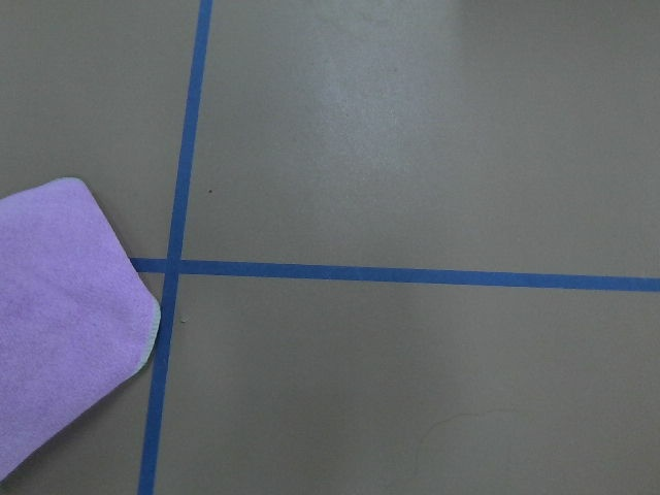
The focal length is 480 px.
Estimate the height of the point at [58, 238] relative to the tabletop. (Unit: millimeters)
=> 37 millimeters
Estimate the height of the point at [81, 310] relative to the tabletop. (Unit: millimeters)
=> 33 millimeters
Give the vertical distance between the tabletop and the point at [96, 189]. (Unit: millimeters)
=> 0 millimeters
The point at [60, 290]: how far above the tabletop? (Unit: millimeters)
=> 40 millimeters
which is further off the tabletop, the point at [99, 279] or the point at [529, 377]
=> The point at [99, 279]
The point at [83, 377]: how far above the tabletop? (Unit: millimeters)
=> 31 millimeters
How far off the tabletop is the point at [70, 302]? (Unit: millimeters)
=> 36 millimeters
